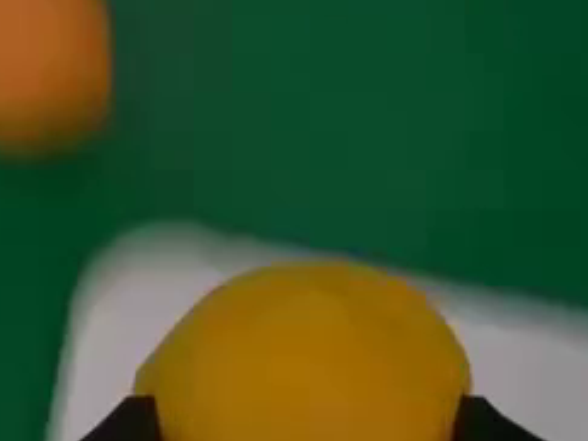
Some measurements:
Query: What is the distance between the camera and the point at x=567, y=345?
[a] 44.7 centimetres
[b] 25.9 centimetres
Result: b
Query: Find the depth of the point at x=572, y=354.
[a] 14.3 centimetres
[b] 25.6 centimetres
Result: b
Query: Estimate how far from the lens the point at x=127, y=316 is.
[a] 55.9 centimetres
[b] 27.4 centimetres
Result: b
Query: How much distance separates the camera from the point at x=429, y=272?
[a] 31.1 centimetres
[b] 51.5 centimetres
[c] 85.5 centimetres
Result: a
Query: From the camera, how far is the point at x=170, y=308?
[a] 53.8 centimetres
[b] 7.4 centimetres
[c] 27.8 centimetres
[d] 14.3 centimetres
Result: c
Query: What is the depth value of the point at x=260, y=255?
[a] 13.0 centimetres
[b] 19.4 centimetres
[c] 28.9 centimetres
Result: c
